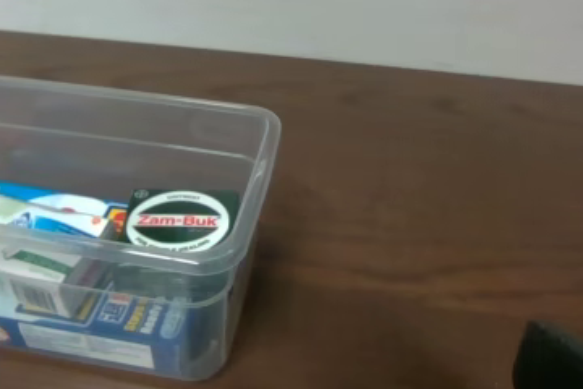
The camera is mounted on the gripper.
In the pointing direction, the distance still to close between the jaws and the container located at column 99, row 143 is 25 centimetres.
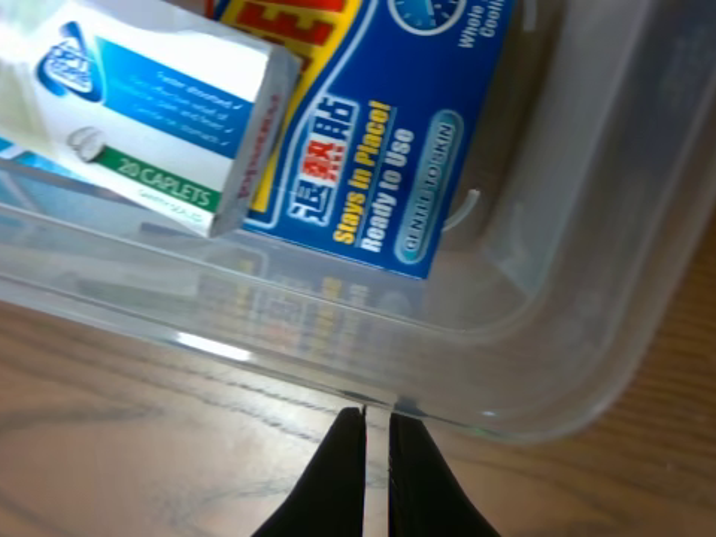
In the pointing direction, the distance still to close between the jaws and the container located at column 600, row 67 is 10 centimetres.
